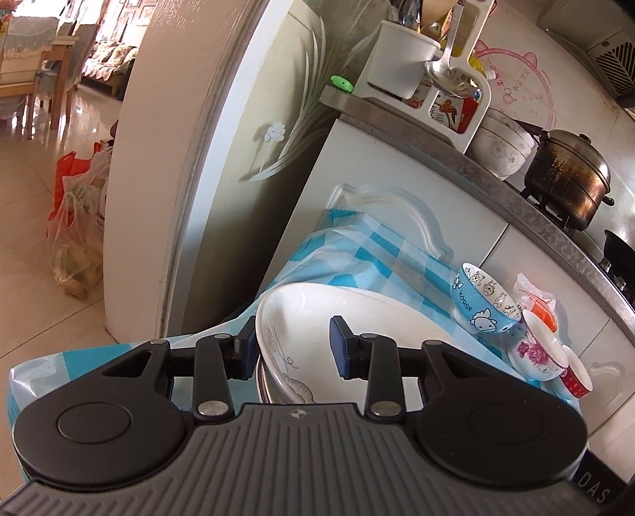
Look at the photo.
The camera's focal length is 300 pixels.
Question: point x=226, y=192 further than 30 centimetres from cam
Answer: yes

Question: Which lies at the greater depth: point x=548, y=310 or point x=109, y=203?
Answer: point x=109, y=203

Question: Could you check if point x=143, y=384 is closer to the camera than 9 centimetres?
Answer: yes

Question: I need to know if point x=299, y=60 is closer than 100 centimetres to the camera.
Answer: yes

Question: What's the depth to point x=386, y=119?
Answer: 48.3 centimetres

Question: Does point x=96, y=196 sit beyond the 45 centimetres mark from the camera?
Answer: yes

